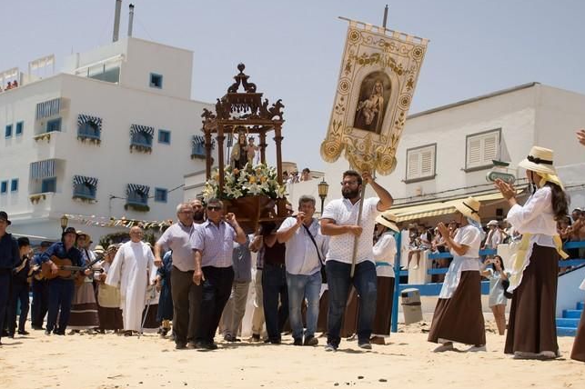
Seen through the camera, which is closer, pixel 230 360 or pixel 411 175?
pixel 230 360

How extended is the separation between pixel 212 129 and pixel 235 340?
3754 mm

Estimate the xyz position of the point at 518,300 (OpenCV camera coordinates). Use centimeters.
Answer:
(222, 105, 1068)

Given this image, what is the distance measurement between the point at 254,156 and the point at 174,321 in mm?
3820

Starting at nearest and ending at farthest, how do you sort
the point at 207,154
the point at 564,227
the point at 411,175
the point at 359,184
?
the point at 359,184 < the point at 207,154 < the point at 564,227 < the point at 411,175

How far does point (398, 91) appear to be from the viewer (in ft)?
46.0

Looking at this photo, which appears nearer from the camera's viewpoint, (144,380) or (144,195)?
(144,380)

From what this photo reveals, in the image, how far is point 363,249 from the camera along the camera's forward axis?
1178cm

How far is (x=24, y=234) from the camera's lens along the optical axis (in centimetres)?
5596

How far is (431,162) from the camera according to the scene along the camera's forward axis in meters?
34.9

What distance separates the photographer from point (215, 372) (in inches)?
398

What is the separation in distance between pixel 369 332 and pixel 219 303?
204 centimetres

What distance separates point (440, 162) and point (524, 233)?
78.5ft

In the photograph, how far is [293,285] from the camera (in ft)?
43.6

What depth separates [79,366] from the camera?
11247mm

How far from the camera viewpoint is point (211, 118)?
16.4 meters

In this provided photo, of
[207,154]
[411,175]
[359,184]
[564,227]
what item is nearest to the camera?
[359,184]

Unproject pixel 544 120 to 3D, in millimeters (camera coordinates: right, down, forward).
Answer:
(7277, -2141, 31248)

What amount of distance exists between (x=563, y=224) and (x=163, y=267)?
310 inches

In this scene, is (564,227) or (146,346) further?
(564,227)

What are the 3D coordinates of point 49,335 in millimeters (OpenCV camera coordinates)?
(-3975, 2315, 17767)

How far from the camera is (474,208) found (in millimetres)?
12802

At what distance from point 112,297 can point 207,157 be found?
333 centimetres
